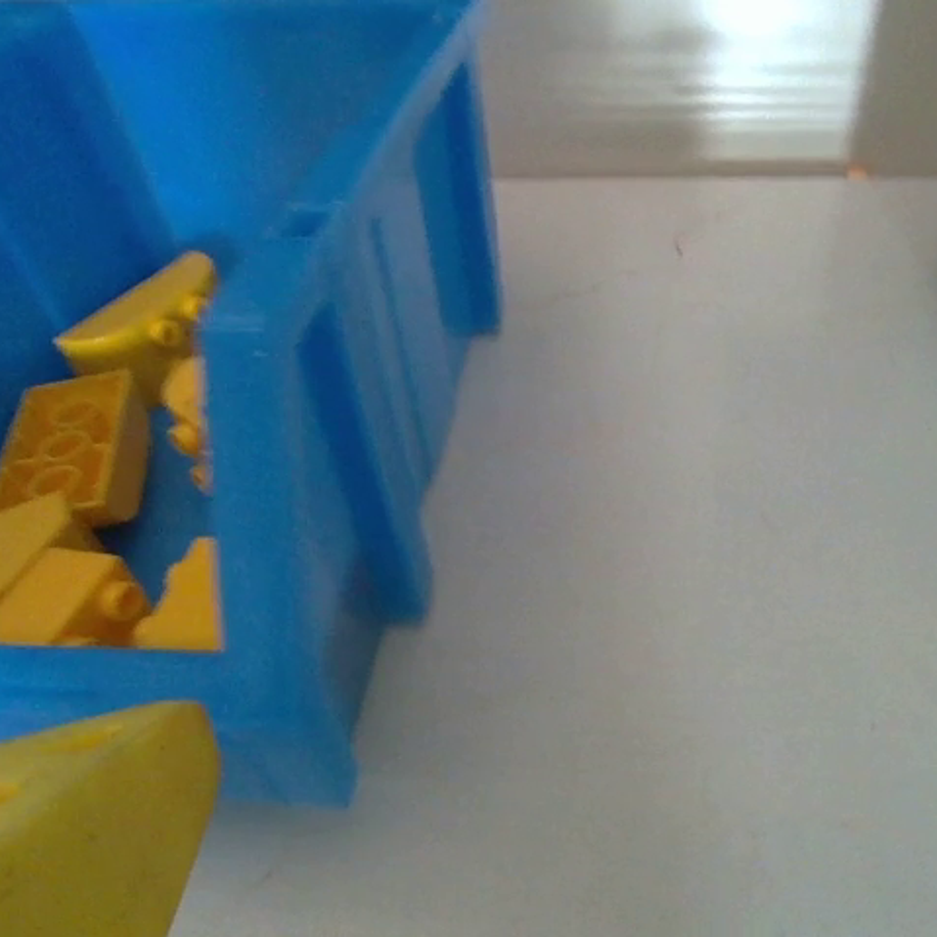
[INFO] fingertip-to-yellow brick at (77,441) lateral offset: left 15.4 centimetres
[INFO] the yellow brick at (77,441) along-axis distance ahead of gripper: 13.6 centimetres
